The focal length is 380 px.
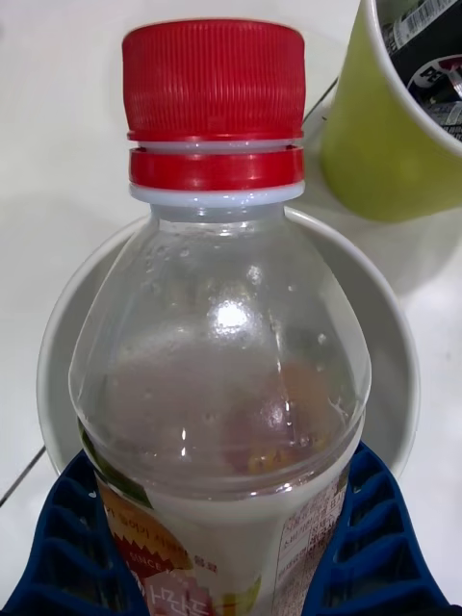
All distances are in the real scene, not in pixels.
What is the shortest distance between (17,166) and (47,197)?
49 mm

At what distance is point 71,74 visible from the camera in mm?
393

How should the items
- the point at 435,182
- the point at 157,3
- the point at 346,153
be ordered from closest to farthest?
the point at 435,182 → the point at 346,153 → the point at 157,3

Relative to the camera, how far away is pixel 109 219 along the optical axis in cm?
37.4

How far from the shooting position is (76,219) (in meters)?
0.375

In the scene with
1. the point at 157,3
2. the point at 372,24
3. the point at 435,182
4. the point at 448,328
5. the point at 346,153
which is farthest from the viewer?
the point at 157,3

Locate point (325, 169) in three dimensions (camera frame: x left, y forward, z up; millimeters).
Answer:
(-97, 379, 141)

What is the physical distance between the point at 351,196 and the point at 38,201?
0.307 meters

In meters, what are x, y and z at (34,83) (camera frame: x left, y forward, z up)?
(0.206, 0.395, 0.239)

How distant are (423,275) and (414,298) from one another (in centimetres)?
2.6

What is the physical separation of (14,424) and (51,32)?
0.405 meters

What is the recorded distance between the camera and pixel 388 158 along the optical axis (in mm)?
249

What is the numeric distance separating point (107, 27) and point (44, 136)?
0.447 ft

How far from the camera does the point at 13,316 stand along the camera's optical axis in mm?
361

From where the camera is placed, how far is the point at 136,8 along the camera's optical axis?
40.2 centimetres

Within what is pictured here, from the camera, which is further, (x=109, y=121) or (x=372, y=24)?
(x=109, y=121)

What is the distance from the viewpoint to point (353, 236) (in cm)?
38.8

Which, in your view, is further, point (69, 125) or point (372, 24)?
point (69, 125)

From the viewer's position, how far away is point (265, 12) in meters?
0.420

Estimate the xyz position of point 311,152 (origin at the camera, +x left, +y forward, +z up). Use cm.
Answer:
(-8.8, 40.4, 16.9)

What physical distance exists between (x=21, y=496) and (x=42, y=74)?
16.46 inches

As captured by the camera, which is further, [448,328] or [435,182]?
[448,328]

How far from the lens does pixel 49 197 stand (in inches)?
14.89
